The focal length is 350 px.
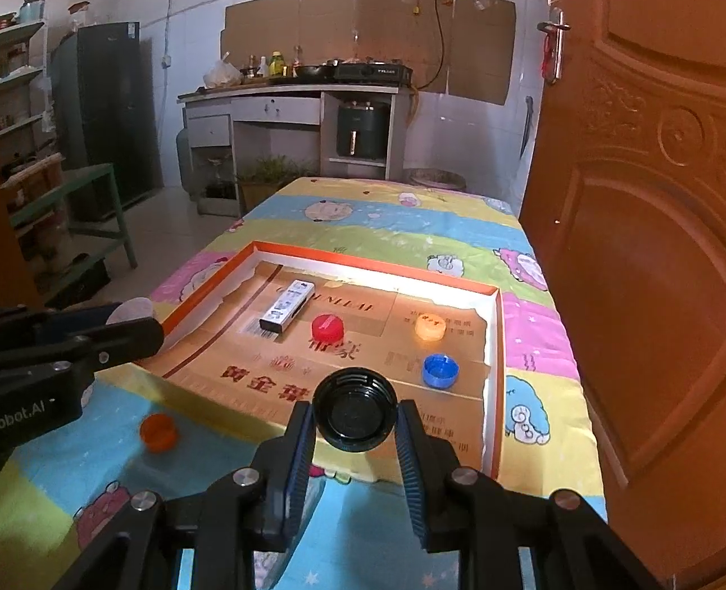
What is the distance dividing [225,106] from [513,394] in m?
1.825

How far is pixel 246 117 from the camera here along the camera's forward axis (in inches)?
59.22

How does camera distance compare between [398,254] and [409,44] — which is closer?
[398,254]

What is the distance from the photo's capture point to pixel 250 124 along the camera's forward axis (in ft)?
5.446

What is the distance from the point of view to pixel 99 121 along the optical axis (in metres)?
1.713

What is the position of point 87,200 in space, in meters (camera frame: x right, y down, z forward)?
(-2.013, -0.744, 1.871)

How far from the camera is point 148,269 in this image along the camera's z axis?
1431mm

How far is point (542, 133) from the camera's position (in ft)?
2.189

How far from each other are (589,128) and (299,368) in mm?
660

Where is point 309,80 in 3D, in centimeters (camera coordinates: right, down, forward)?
(-24.1, -101.0, 137.5)

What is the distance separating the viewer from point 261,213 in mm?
598

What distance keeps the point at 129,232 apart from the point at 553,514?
7.614ft

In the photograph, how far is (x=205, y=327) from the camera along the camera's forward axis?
0.325 metres

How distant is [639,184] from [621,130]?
0.104 metres

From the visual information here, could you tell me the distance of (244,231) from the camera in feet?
1.725

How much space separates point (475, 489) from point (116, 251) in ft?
6.895

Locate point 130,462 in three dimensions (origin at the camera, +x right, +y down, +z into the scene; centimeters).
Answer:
(-17.8, 12.4, 19.6)

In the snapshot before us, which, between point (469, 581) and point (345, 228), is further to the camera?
point (345, 228)

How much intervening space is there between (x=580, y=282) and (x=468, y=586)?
682 millimetres

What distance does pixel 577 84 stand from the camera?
0.500m

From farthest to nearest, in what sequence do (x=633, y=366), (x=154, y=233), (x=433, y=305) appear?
1. (x=154, y=233)
2. (x=633, y=366)
3. (x=433, y=305)

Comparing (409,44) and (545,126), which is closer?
(545,126)

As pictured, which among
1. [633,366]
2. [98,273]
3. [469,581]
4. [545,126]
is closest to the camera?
[469,581]
